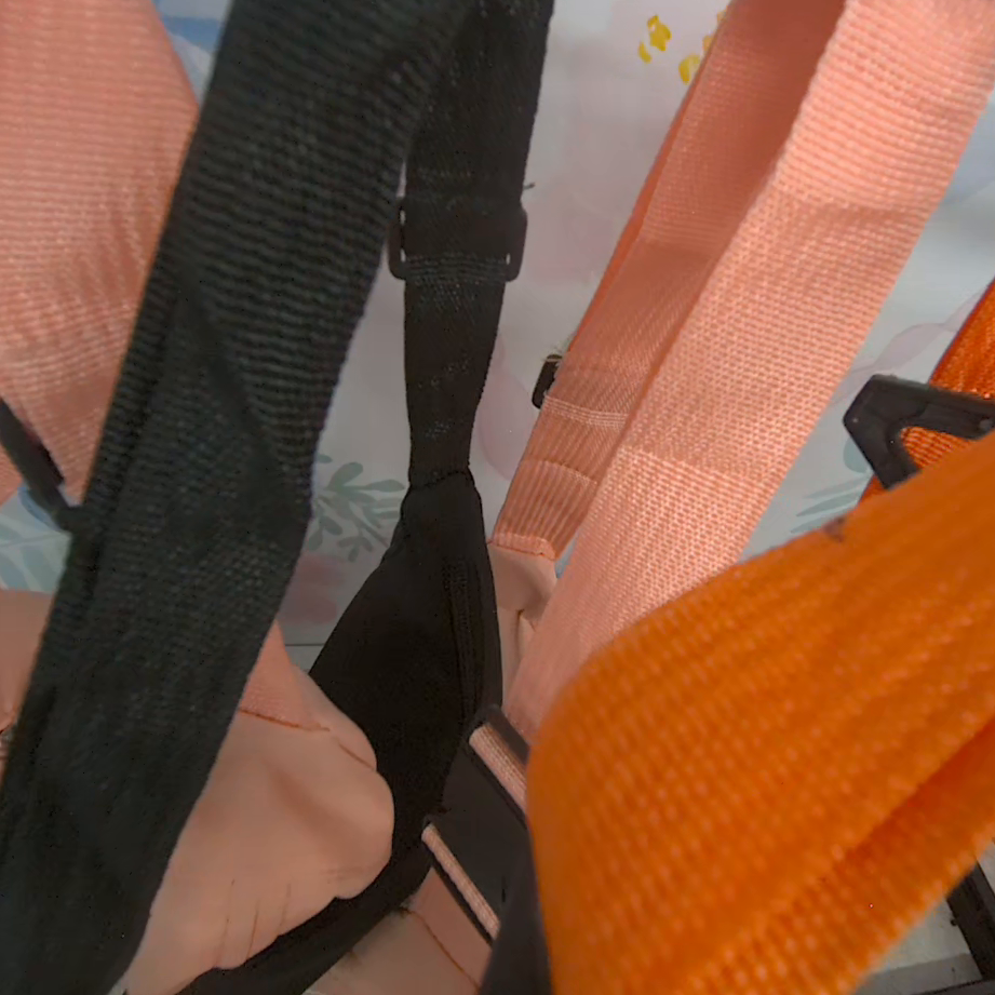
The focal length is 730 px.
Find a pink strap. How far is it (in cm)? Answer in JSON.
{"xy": [769, 337], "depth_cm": 14.8}
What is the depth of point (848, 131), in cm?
12.3
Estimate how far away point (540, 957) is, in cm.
7.0
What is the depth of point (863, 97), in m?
0.120
